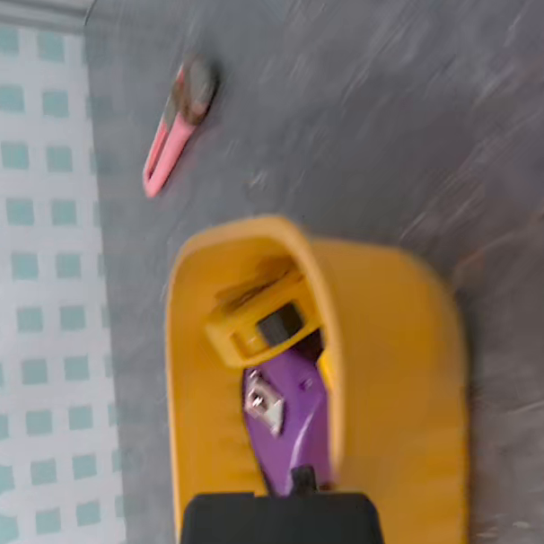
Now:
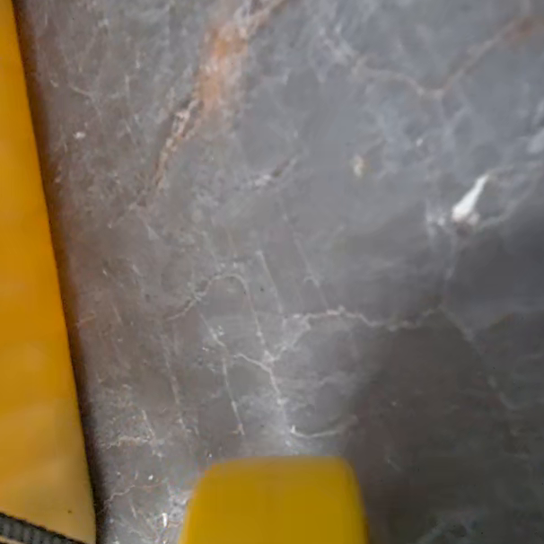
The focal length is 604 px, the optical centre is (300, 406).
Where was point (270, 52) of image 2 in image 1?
out of view
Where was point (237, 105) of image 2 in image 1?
out of view
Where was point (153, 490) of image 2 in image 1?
out of view
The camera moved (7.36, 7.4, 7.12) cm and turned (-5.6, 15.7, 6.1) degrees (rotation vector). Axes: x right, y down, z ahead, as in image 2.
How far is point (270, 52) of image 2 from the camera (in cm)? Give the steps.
Match in image 1: out of view, so can't triangulate
Depth ≈ 10.1 cm
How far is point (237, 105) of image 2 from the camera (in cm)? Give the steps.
Match in image 1: out of view, so can't triangulate
Depth ≈ 11.0 cm
